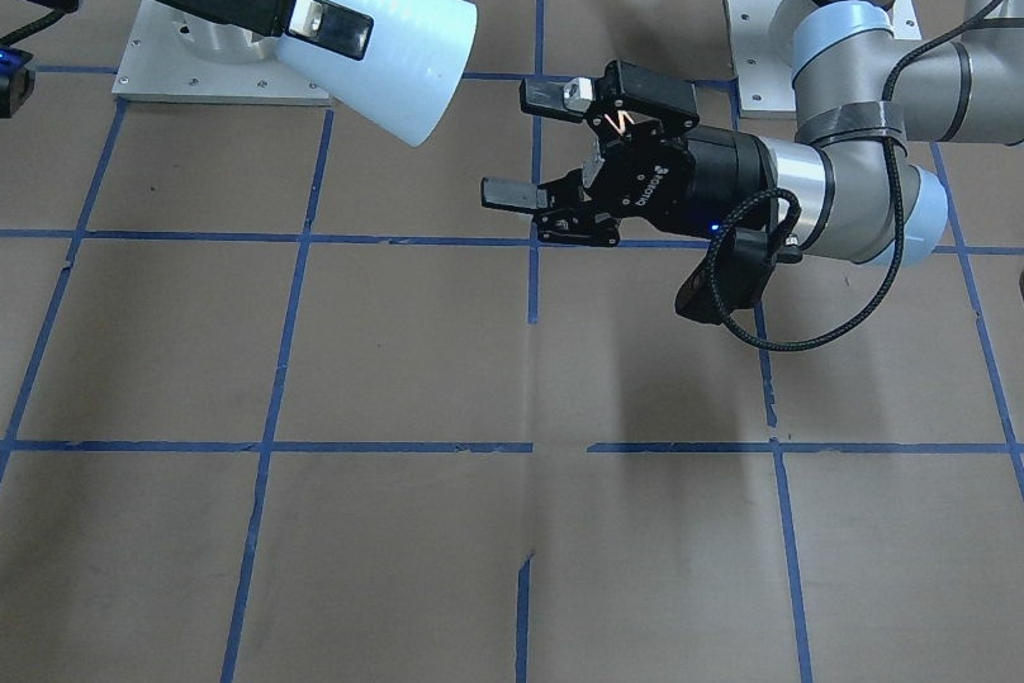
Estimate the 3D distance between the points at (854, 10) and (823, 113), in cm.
8.5
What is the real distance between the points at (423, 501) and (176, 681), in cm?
24.6
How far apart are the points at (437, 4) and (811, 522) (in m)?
0.59
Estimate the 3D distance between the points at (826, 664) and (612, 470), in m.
0.25
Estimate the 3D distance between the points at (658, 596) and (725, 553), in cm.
7.3
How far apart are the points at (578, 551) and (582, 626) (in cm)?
6.6
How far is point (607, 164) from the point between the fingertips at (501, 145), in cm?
6.8
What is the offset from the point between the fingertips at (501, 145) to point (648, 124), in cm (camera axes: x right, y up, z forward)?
9.2, 1.4, 0.5
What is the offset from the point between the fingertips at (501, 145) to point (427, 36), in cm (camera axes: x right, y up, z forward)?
-2.6, 3.6, -10.1
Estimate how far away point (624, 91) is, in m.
0.50
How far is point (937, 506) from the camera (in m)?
0.84
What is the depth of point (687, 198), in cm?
56.2
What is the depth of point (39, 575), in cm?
77.0
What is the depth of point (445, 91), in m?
0.45
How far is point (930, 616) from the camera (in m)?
0.79
